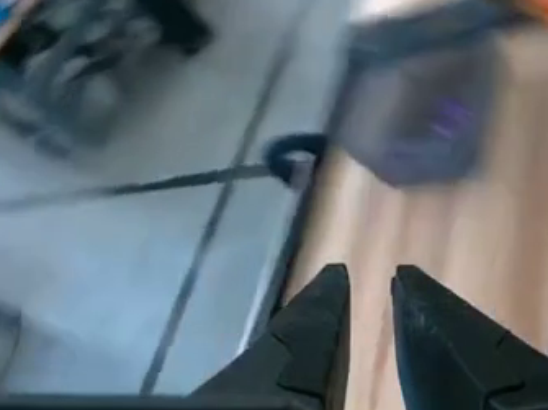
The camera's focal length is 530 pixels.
Input: What is the distance between the camera and the surface at (30,262)?
Output: 3.30 m
Input: What's the z-distance of the surface at (161,89) from the camera?
Output: 3.48 m
Input: Which is nearer in depth, the surface at (112,183) or the surface at (59,386)?
Output: The surface at (59,386)
Input: Distance between the surface at (112,183) and the surface at (59,386) please
Output: 1.20 m
Input: Please compute the straight-line distance between the surface at (161,89) and the surface at (30,262).
Output: 1.32 m
Input: Estimate the camera's range to the surface at (30,196).
Output: 3.90 m
